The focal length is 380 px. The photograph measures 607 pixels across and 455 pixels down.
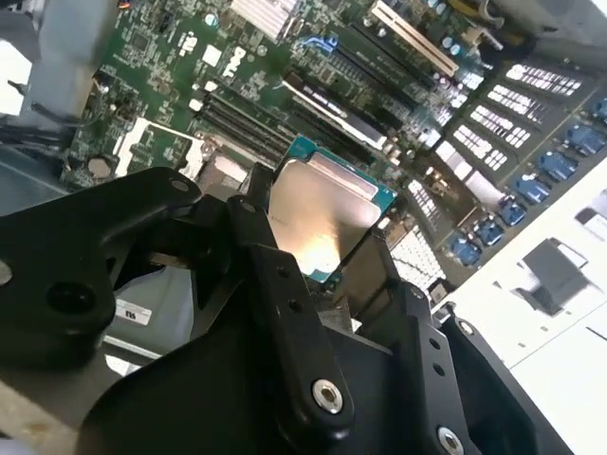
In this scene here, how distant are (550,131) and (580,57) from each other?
0.047 metres

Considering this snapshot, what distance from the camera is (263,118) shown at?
33.7 cm

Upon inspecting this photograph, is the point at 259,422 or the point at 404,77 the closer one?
the point at 259,422

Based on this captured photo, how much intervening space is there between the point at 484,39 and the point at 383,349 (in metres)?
0.286

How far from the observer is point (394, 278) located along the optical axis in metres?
0.124

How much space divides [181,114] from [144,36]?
0.066 m

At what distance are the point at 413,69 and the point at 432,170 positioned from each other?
8.7cm

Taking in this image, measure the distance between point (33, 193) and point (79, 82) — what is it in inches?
4.33

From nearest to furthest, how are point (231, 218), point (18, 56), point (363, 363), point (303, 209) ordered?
point (363, 363) → point (231, 218) → point (303, 209) → point (18, 56)

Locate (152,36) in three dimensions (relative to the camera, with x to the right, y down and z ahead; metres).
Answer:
(-0.122, -0.154, 0.301)

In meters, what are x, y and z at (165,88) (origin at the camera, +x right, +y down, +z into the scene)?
(-0.118, -0.119, 0.322)

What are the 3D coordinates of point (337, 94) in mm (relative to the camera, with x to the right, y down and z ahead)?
(30, -116, 328)

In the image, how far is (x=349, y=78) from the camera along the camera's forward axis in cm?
32.1

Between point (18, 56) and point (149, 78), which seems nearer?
point (18, 56)

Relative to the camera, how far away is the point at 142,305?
0.321 meters

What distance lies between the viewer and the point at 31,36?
9.93 inches

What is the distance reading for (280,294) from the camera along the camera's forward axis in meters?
0.079

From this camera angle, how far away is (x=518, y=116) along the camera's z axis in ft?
0.897

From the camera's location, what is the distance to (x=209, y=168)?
35.8 centimetres

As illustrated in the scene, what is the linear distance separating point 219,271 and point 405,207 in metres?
0.297

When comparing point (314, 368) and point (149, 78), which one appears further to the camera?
point (149, 78)

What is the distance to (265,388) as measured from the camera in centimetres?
6.8

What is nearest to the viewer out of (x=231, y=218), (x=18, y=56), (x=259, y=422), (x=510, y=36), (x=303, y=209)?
(x=259, y=422)
